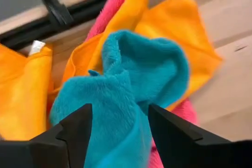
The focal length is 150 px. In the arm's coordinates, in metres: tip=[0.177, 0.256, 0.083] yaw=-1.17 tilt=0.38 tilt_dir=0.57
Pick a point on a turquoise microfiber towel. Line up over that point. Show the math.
Turquoise microfiber towel: pixel (121, 93)
Going straight down, the gripper lands at: (121, 106)
Error right in the picture ≈ 0.000 m
Error up in the picture ≈ 0.012 m
Picture right, in the arm's axes = (cos(yaw), sin(yaw)) = (cos(-1.17), sin(-1.17)) = (0.390, -0.921)
Picture up, in the arm's axes = (-sin(yaw), cos(yaw)) = (0.921, 0.390)
Move = error right * picture right + error up * picture up = 0.000 * (0.390, -0.921) + 0.012 * (0.921, 0.390) = (0.011, 0.005) m
New position = tip + move = (0.177, 0.256) + (0.011, 0.005) = (0.188, 0.261) m
Distance to move = sqrt(0.011^2 + 0.005^2) = 0.012 m
Lined up before moving (within 0.02 m)? 0.012 < 0.02, so yes
